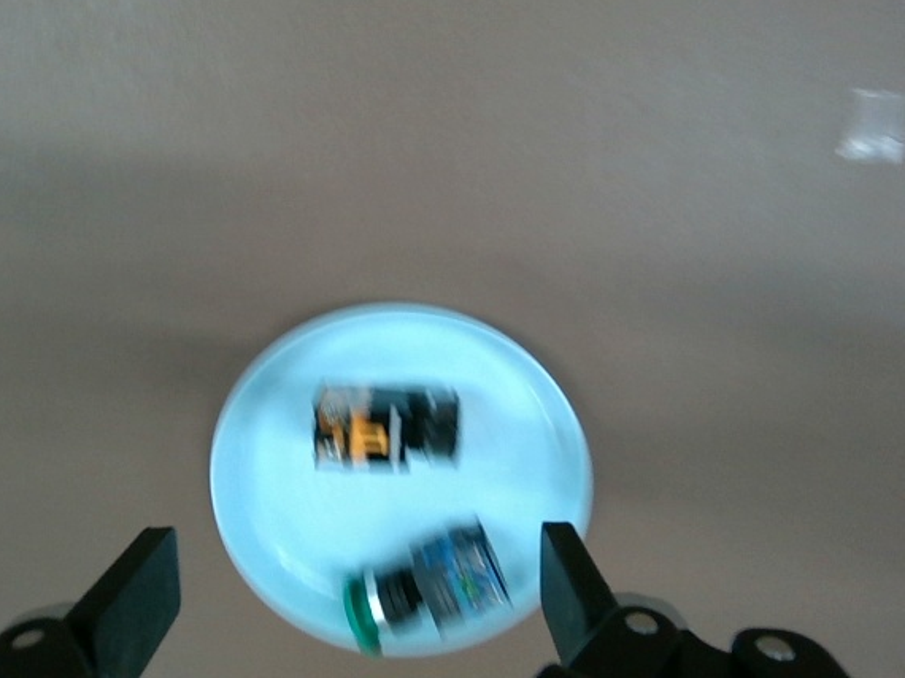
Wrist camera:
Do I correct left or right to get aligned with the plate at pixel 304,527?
Confirmed: left.
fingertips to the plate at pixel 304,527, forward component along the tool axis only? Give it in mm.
The plate at pixel 304,527 is 151mm ahead.
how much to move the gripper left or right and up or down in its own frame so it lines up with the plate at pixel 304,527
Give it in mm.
The gripper should go 41mm left and 68mm down.
